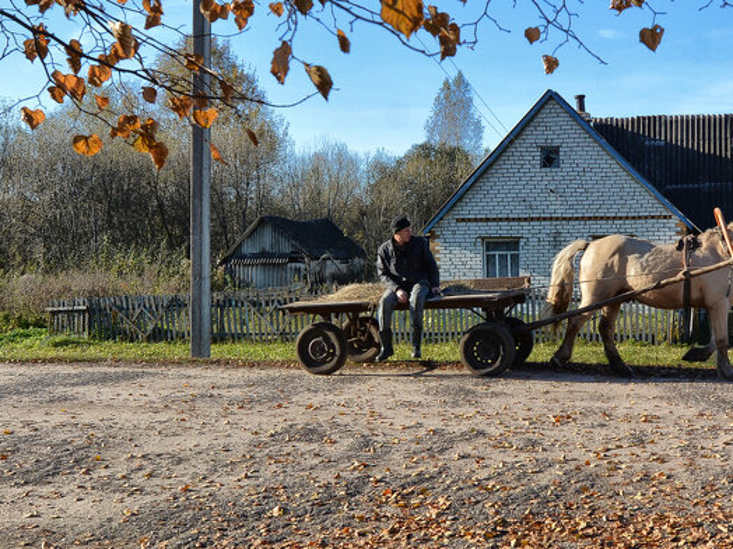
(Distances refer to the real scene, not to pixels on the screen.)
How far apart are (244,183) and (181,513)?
42.8 m

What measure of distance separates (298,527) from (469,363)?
254 inches

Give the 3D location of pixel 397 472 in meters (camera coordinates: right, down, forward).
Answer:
(0.25, 1.48, 6.78)

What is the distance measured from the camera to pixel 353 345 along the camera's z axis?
12870 mm

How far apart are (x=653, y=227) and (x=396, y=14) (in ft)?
76.0

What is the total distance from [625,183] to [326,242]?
788 inches

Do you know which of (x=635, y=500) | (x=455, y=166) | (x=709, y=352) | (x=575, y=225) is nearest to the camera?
(x=635, y=500)

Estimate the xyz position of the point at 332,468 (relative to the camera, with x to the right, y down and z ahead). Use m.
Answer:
(-0.24, 1.48, 7.04)

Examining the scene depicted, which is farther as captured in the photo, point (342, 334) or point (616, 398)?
point (342, 334)

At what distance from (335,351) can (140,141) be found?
850cm

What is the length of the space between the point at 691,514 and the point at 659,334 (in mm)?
12011

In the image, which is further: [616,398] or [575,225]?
[575,225]

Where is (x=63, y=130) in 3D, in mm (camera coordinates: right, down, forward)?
(-13638, -6602, 46094)

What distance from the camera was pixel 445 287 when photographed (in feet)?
39.6

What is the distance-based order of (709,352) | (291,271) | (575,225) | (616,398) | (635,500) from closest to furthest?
(635,500), (616,398), (709,352), (575,225), (291,271)

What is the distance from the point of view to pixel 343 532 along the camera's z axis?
5.56 metres

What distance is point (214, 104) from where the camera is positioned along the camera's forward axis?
15.0ft

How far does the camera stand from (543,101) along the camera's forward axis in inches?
1040

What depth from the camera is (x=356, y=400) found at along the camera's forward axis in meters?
10.2

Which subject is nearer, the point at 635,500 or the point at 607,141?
the point at 635,500

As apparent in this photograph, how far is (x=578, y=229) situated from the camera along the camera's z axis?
1021 inches

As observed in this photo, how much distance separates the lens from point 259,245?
41.3 m

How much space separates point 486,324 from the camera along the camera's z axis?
1189 centimetres
